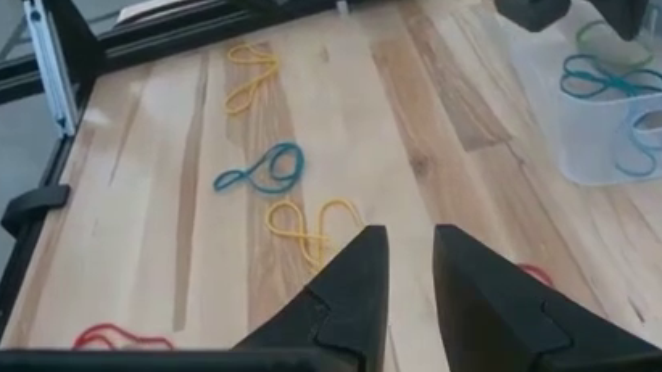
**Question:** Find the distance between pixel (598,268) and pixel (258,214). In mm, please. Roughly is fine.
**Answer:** 243

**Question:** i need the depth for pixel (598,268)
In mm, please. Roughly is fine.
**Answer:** 311

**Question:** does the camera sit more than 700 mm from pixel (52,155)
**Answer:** No

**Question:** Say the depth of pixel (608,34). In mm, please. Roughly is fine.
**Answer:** 451

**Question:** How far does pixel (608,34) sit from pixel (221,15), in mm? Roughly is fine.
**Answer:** 428

